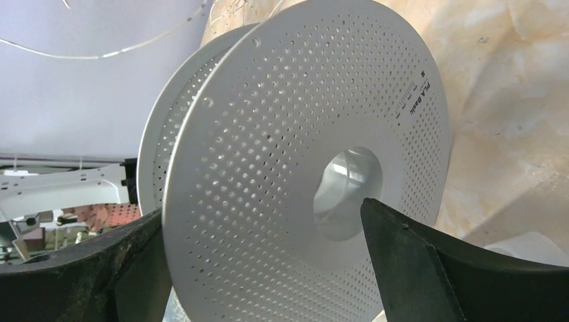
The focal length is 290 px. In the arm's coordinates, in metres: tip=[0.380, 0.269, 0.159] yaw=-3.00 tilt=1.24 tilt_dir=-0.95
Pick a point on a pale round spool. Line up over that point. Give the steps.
Pale round spool: at (313, 90)
Where the gripper would land: (316, 202)
Gap right in the picture ≈ 0.031 m
Gap up in the picture ≈ 0.049 m
Picture right, in the arm's axes = (cos(yaw), sin(yaw)) = (cos(-3.00), sin(-3.00)) = (-0.990, -0.141)
Picture up, in the arm's axes = (-sin(yaw), cos(yaw)) = (0.141, -0.990)
Move = gap right × picture right + gap up × picture up = 0.031 × (-0.990, -0.141) + 0.049 × (0.141, -0.990) = (-0.024, -0.053) m
New position = tip + move = (0.380, 0.269) + (-0.024, -0.053) = (0.356, 0.216) m
Distance to move = √((-0.024)² + (-0.053)²) = 0.058 m
Lined up already (within 0.02 m)? 0.058 ≥ 0.02, so no
